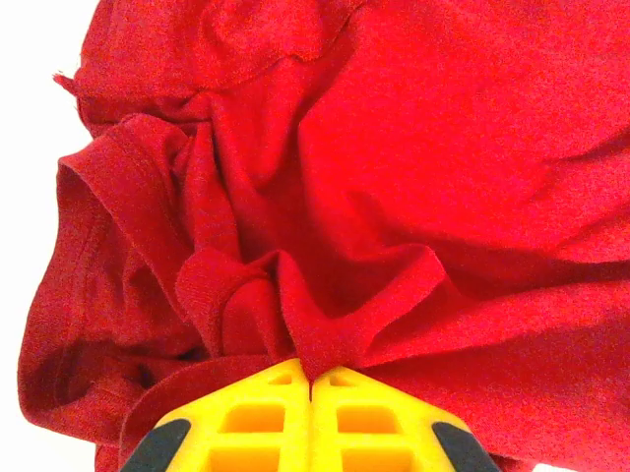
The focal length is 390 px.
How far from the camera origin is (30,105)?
207mm

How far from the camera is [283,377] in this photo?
0.082 m

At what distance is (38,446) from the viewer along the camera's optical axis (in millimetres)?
189

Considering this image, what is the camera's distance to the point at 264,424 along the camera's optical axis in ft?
0.241

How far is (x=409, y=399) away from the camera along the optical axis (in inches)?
2.82

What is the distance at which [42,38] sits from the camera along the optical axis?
0.212 m

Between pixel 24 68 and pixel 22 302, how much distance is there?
0.127 meters

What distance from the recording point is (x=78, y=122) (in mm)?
208

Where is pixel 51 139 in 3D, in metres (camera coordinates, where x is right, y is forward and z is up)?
(-0.138, 0.206, 0.054)

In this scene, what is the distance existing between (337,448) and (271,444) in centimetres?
1.0

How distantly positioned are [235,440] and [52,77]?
231mm

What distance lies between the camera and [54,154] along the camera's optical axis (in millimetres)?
205

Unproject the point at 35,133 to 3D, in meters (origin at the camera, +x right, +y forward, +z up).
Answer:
(-0.147, 0.206, 0.057)

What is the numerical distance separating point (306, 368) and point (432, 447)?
3.3 centimetres

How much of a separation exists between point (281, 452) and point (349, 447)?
0.010 meters

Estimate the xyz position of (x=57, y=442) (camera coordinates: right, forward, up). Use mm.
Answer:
(-124, 189, -101)

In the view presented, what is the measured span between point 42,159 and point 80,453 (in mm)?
152

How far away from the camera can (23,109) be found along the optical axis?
207 millimetres
